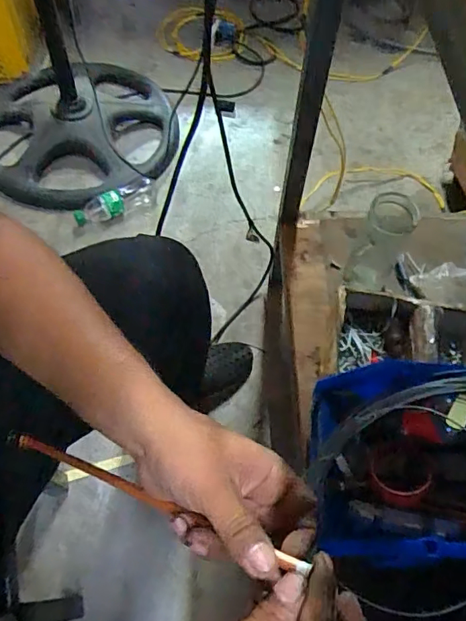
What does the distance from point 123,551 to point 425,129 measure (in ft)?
4.009

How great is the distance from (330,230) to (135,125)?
63.5cm

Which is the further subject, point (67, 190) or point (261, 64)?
point (261, 64)

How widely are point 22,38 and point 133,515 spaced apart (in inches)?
45.32

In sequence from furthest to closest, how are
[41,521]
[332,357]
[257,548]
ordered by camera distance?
[41,521], [332,357], [257,548]

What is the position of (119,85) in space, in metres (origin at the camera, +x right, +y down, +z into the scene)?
(-0.283, -0.559, 1.251)

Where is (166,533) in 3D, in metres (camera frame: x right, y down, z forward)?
(-0.111, 0.375, 0.819)

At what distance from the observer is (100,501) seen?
0.838 metres

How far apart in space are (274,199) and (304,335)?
51.1 cm

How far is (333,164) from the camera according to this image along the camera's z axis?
1.289m

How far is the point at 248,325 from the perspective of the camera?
1004 millimetres

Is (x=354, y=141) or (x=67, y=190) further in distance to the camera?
(x=354, y=141)

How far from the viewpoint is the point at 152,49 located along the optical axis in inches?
55.81

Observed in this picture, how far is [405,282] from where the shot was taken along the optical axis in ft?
2.675

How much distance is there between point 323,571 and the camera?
274mm

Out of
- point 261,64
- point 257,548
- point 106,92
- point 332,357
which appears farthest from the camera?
point 261,64

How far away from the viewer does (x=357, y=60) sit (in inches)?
55.83

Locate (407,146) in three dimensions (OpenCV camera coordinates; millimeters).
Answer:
(447, -420, 1269)

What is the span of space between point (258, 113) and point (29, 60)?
58.9 cm

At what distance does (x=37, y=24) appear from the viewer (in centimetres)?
123.5

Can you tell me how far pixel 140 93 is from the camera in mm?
1237

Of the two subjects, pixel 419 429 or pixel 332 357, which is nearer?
pixel 419 429

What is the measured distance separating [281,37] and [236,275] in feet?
2.544
